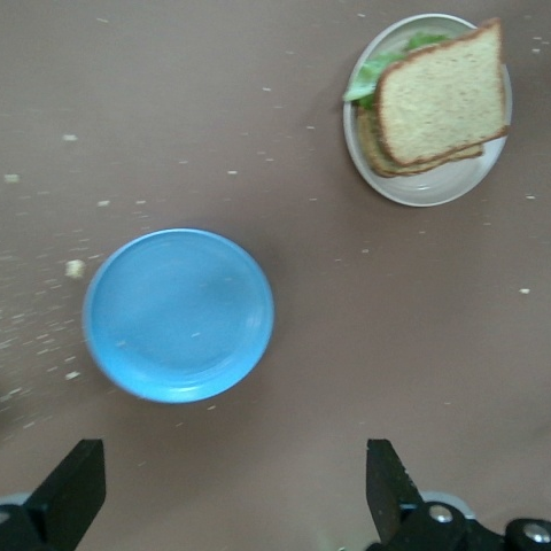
**Of the slice and the blue plate at [178, 309], which object has the smaller physical size?**
slice

**right or left: where does the blue plate at [178, 309] have to go to get to the slice?**
right

**Which way, up or down in the image, would the blue plate at [178, 309] have to slide to end up at the slice?**
up

